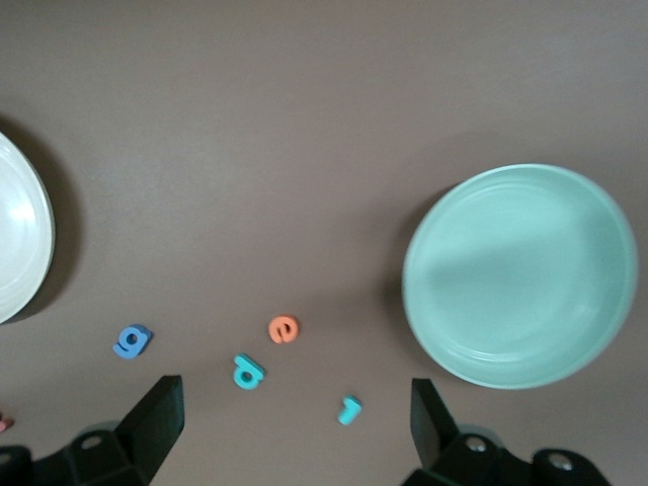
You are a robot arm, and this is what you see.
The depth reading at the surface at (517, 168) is 0.320 m.
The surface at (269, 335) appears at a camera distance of 0.370 m.
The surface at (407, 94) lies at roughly 0.335 m from the camera.
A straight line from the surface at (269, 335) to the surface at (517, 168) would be 0.262 m long.
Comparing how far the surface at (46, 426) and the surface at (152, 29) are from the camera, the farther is the surface at (46, 426).
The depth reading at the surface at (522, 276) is 0.355 m.
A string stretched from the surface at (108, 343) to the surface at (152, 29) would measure 0.286 m.
